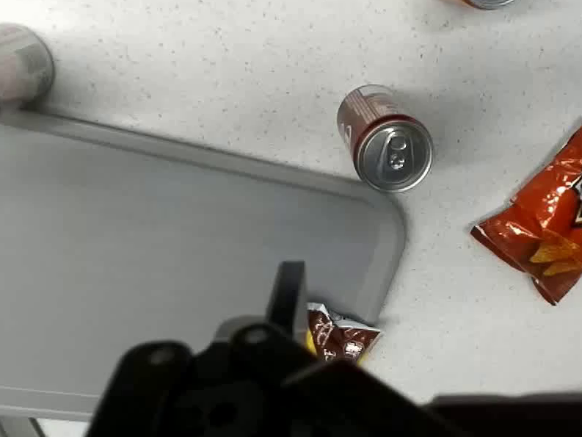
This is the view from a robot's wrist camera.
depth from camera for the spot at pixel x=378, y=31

42.2 centimeters.

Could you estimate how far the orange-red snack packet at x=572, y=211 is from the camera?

46.4 centimeters.

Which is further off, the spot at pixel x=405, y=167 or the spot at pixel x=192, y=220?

The spot at pixel x=192, y=220.

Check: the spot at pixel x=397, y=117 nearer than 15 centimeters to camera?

No.

